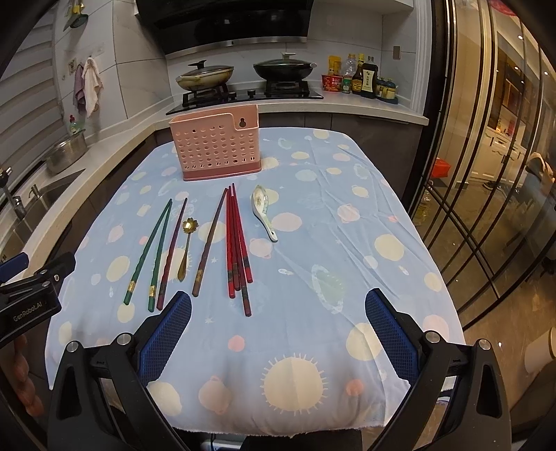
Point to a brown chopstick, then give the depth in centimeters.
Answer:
[209, 243], 31.9 centimeters

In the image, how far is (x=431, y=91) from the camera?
70.1 centimetres

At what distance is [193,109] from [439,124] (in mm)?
1199

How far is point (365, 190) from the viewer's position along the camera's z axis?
41.7 cm

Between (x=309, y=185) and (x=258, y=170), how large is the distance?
12.3 cm

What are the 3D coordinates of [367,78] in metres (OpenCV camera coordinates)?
(0.493, -0.870, 0.904)

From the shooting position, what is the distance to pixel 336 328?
8.86 inches

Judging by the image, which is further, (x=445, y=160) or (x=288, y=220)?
(x=445, y=160)

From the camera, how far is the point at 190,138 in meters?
0.387

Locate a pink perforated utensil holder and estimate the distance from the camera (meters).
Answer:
(217, 144), 0.405 meters

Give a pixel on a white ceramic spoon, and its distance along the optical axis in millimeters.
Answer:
[263, 211], 369 millimeters

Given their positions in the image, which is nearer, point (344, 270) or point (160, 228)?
point (344, 270)

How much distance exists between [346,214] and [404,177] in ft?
3.199

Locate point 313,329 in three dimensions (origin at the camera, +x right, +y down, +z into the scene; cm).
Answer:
(3.9, 10.9, 22.6)

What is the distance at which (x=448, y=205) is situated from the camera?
0.837 m

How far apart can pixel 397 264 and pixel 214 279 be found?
0.265 meters

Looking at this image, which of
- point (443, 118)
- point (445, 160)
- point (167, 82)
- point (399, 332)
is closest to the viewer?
point (399, 332)

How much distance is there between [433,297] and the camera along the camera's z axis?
24.1cm

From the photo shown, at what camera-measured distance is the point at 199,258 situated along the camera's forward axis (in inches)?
11.91

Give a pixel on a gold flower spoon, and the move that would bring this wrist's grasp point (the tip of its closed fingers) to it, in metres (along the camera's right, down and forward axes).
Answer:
[190, 226], offset (-0.149, -0.048, 0.207)

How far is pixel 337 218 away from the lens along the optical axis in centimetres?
35.6
